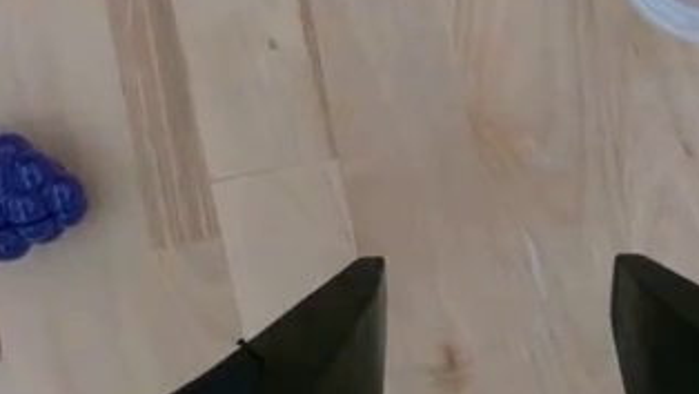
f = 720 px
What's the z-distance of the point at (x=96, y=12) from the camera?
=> 0.258 m
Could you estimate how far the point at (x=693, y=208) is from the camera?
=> 0.229 m
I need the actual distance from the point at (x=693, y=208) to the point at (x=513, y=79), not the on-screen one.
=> 0.074 m
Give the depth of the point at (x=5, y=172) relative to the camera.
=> 0.237 m
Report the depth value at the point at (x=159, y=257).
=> 0.268 m
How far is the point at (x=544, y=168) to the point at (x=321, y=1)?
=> 0.094 m
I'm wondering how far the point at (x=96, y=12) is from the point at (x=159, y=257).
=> 0.089 m
